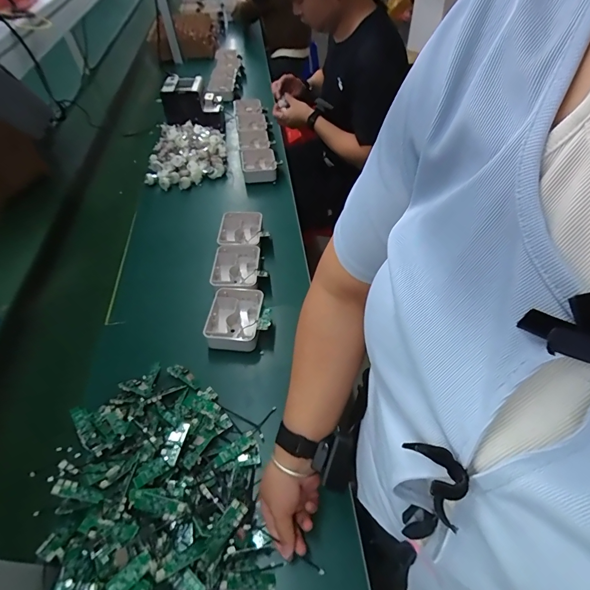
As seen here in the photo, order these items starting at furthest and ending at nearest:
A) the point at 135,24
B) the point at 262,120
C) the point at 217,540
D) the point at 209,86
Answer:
the point at 135,24 > the point at 209,86 > the point at 262,120 > the point at 217,540

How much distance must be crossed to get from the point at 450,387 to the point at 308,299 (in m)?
0.237

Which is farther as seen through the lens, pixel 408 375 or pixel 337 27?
pixel 337 27

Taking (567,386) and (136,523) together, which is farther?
(136,523)

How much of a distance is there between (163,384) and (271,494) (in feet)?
0.976

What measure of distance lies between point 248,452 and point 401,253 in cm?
45.9

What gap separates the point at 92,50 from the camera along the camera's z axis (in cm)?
152.0

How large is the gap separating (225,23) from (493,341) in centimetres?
222.9

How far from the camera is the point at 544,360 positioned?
0.159 metres

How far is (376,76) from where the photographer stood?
946mm

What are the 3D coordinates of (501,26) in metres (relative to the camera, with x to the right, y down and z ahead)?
(0.109, -0.142, 0.192)

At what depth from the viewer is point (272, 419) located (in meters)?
0.617

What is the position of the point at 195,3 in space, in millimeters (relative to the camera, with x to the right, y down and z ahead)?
(-492, -1447, 1800)

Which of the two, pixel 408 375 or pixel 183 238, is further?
pixel 183 238

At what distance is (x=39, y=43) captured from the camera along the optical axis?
63.3cm

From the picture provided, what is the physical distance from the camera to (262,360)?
2.269 ft

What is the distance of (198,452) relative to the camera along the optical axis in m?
0.547

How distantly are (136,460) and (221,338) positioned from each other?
0.241 metres

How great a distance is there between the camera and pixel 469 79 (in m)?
0.202

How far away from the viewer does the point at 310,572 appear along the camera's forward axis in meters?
0.478

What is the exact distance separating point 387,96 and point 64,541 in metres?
1.163

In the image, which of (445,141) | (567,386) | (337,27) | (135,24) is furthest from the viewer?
(135,24)

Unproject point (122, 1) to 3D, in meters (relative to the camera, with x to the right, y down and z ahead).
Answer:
(-0.950, -1.617, 2.002)
